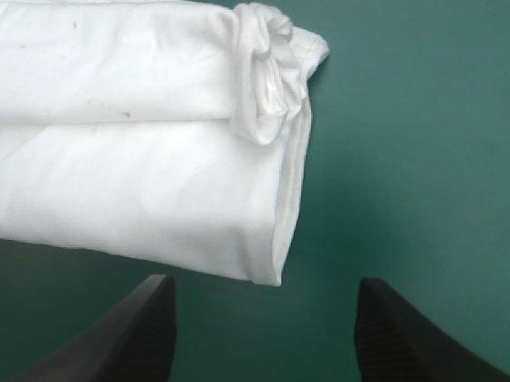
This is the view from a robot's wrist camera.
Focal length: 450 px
From the jaws, how far left or right is the cloth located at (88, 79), in mm? left: 77 millimeters
What forward advance puts the fingertips level with the cloth, in mm? around 101 millimeters
Measure how far the cloth sits above or below the gripper's centerline in the wrist view. Give it in mm. up: 48 millimeters
